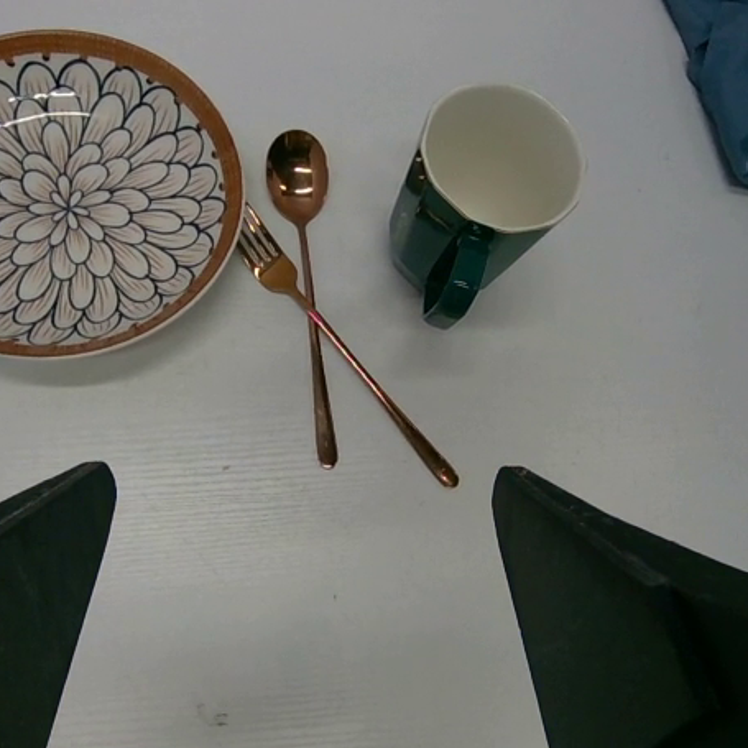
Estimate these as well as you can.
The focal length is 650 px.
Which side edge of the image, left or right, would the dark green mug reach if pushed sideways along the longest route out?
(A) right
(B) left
B
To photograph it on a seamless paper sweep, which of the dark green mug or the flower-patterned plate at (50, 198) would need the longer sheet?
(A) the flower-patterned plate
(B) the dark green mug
A
